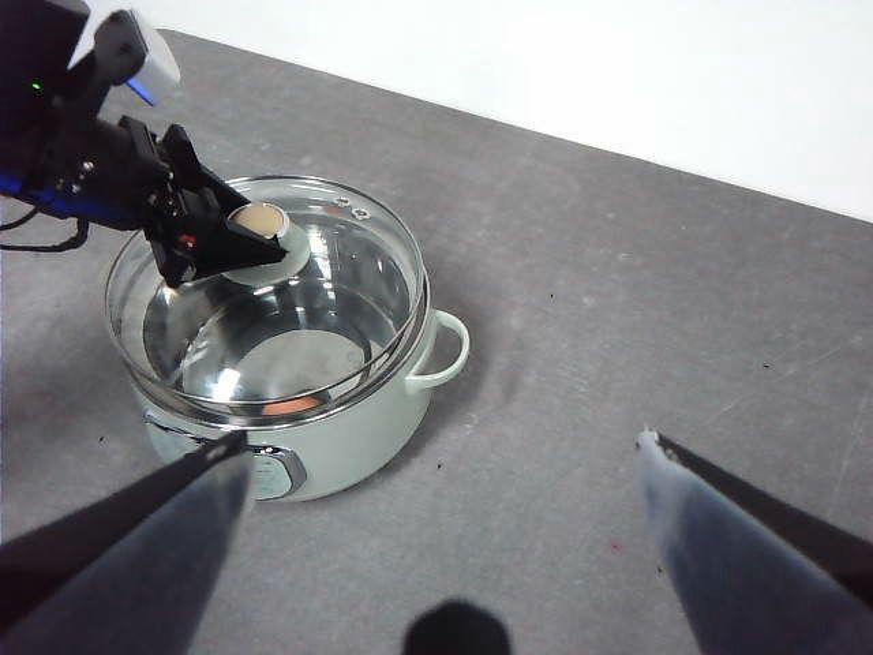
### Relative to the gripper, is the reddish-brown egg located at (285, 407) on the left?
yes

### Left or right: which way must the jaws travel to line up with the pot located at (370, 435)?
left

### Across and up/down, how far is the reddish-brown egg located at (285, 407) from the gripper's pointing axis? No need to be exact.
left by 11 centimeters; down by 13 centimeters

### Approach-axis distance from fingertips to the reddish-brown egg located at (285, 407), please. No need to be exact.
around 25 centimeters

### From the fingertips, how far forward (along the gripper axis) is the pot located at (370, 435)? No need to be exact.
around 28 centimeters

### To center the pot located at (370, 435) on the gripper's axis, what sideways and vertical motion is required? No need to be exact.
left by 6 centimeters; down by 17 centimeters

